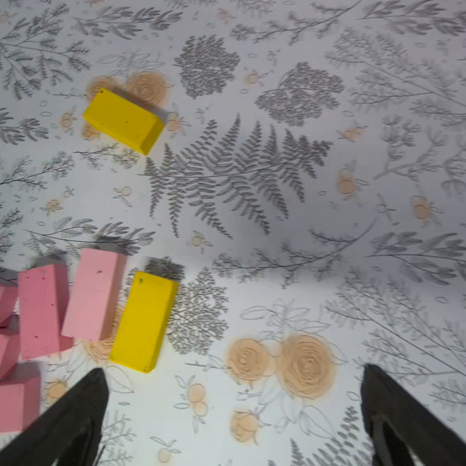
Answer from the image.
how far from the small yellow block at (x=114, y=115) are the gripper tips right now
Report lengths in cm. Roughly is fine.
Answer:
22
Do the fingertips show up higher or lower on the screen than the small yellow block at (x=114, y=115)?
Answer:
lower
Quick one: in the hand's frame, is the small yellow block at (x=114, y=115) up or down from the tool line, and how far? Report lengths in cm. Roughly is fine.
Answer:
7 up
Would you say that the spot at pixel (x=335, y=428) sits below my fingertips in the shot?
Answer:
yes
